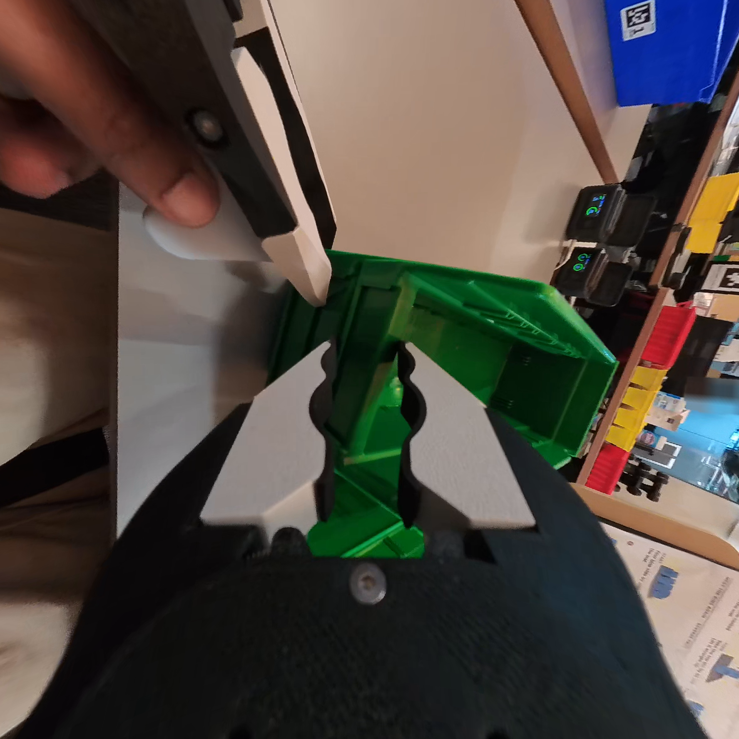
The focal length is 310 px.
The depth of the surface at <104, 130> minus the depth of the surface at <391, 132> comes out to -15.6 cm.
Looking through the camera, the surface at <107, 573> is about 5.4 cm away.
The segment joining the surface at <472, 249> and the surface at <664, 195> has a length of 169.8 cm.
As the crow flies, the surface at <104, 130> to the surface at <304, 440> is 8.8 cm.
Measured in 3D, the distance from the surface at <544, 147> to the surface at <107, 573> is 51.5 cm.
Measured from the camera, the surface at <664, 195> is 137.3 cm away.
